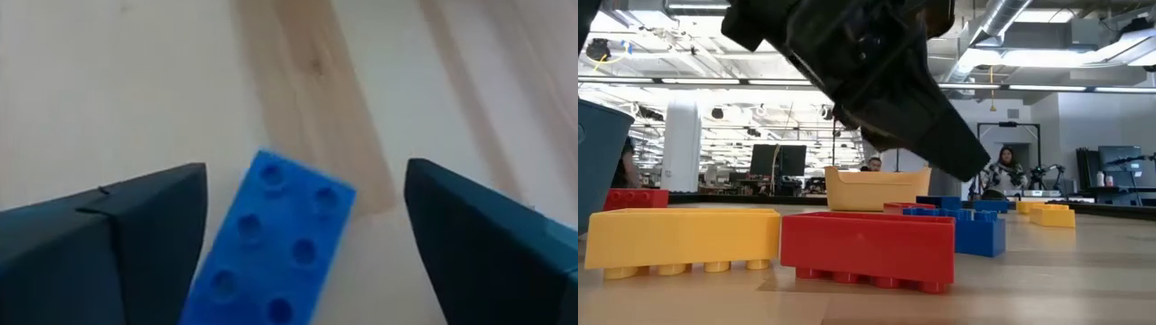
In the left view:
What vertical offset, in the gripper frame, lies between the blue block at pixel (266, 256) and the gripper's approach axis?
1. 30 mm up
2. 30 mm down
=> 2
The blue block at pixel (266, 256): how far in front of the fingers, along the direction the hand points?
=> 11 mm
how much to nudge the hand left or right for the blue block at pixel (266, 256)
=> 9 mm to the left
